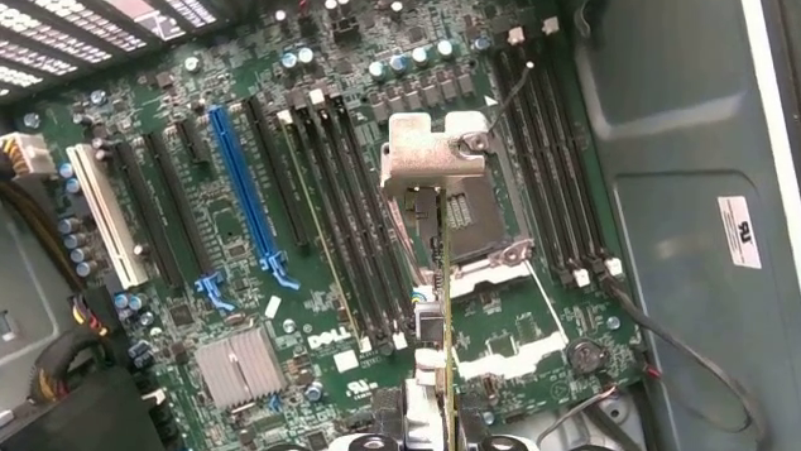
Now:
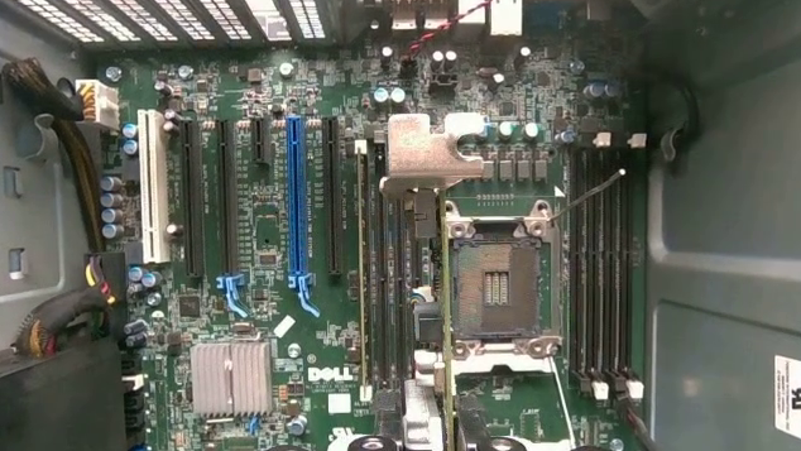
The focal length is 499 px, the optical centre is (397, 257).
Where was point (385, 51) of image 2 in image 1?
[279, 15]
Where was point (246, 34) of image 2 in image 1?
[140, 42]
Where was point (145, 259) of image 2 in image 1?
[125, 285]
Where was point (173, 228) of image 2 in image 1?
[139, 248]
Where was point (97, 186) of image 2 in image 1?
[56, 231]
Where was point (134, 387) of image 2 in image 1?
[157, 401]
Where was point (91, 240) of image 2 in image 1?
[71, 283]
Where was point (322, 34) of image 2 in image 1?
[212, 18]
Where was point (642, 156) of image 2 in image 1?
[562, 39]
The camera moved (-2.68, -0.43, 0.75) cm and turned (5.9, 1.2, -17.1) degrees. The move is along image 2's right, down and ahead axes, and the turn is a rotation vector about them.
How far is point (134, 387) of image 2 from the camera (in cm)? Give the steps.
Same point in image 1: (157, 401)
Lens distortion: small
Without the rotation = (157, 401) rotated by (-5.9, -1.2, 17.1) degrees = (96, 377)
Shift in x = 96 - 134 = -38 px
Pixels from centre = 96 - 397 = -301 px
Depth = (focal length * move right - pixels from centre * move ahead) / shift = (499 * (-2.68) - (-301) * 0.75) / (-38) = (-1337.32 - (-225.75)) / (-38) = -1111.57 / (-38) = 29.3 cm
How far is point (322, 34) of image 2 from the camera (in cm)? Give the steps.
Same point in image 1: (212, 18)
Lens distortion: small
Without the rotation = (212, 18) rotated by (-5.9, -1.2, 17.1) degrees = (277, 34)
Shift in x = 277 - 322 = -45 px
Pixels from centre = 277 - 397 = -120 px
Depth = (focal length * move right - pixels from centre * move ahead) / shift = (499 * (-2.68) - (-120) * 0.75) / (-45) = (-1337.32 - (-90)) / (-45) = -1247.32 / (-45) = 27.7 cm
